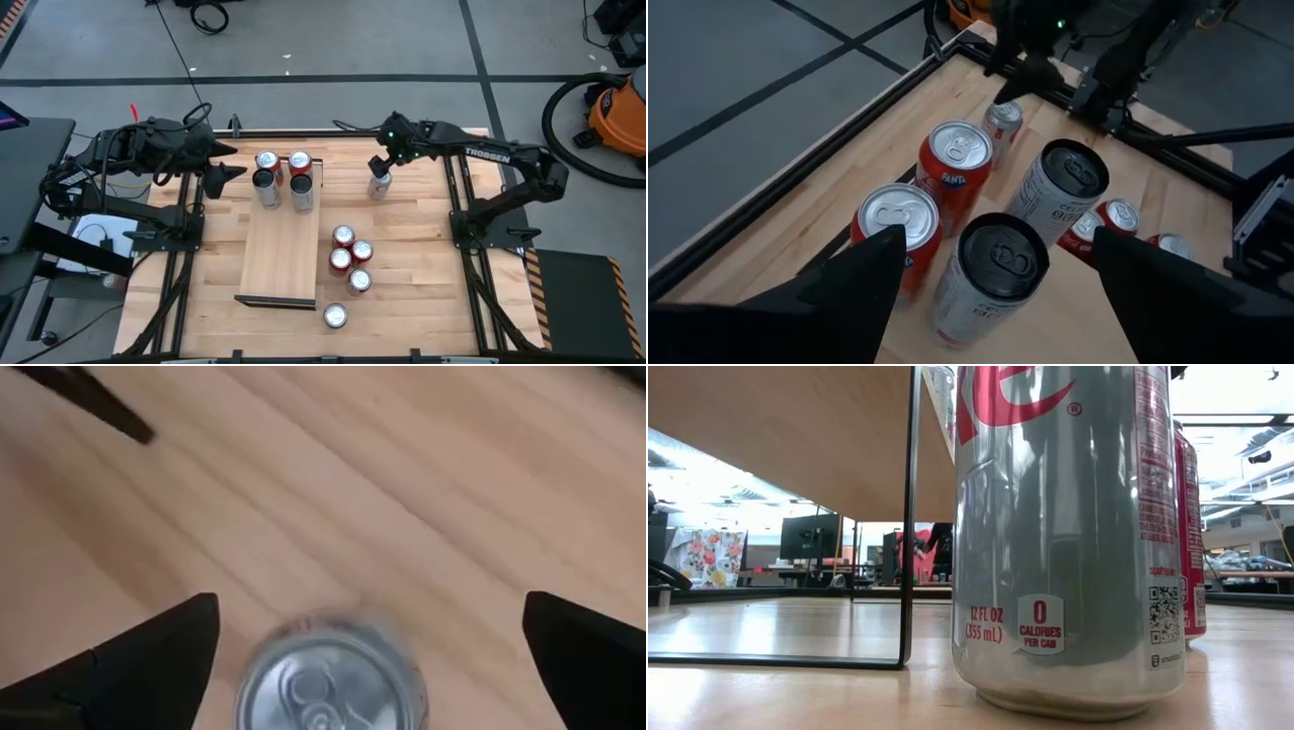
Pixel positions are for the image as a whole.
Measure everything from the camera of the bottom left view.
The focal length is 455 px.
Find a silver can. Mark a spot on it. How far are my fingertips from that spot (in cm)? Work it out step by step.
Where the fingertips would meet: at (376, 606), depth ~ 10.9 cm
Silver can: at (329, 705), depth ~ 23.9 cm
Ahead = object depth - fingertip depth = 23.9 - 10.9 = 13.0 cm
Right of the fingertips ~ -1.2 cm
Down from the fingertips ~ 7.4 cm
Total distance = sqrt(ahead**2 + right**2 + down**2) = sqrt(13.0**2 + (-1.2)**2 + 7.4**2) = 15.0 cm
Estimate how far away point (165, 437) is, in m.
0.289
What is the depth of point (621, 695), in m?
0.075
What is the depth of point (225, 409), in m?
0.286
